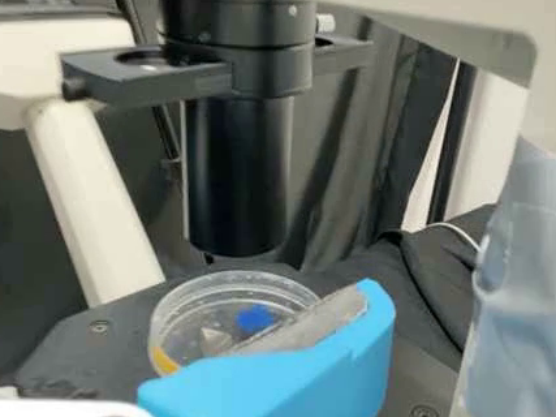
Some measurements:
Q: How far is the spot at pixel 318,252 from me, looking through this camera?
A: approximately 121.6 centimeters
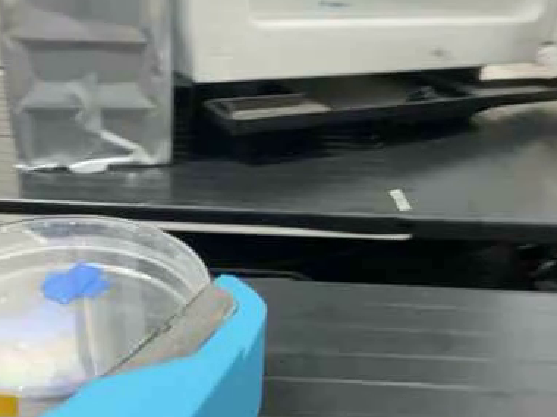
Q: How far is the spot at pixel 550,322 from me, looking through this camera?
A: approximately 22.7 centimeters
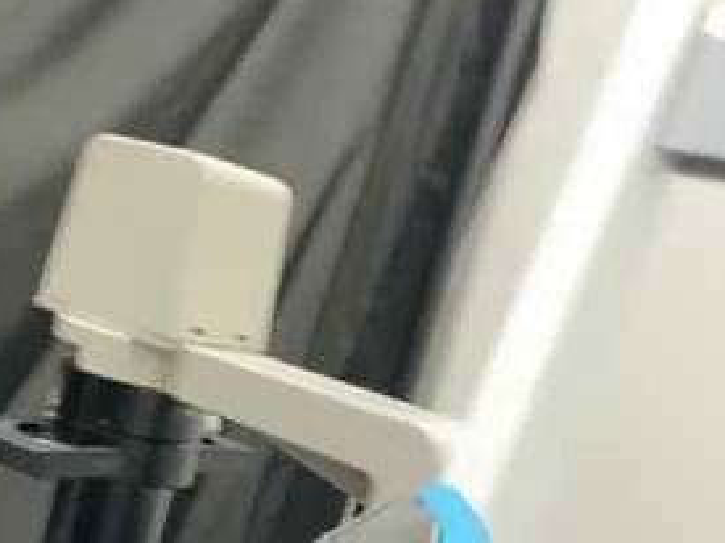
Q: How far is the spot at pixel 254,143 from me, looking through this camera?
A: approximately 115.8 centimeters
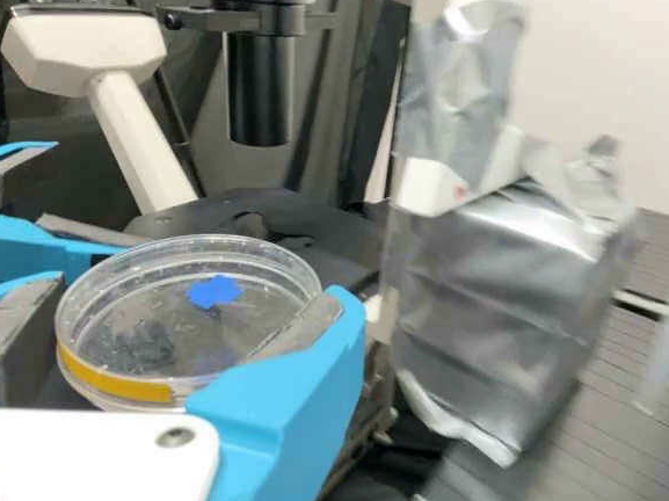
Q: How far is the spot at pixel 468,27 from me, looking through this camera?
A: approximately 21.1 centimeters
